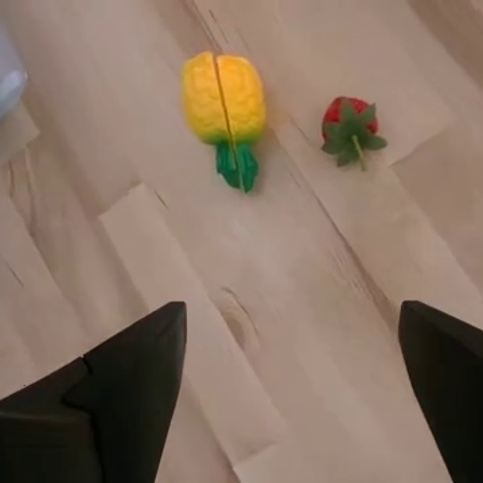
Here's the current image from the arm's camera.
Operator: If the small strawberry at [350, 124] were nudged slightly to the left from the camera's view, would the small strawberry at [350, 124] and the pineapple end up further apart or closer together?
a) closer together
b) further apart
Robot: a
Operator: From the viewpoint of someone facing the lens, which side is the pineapple on when compared to the small strawberry at [350, 124], right or left?
a) left
b) right
Robot: b
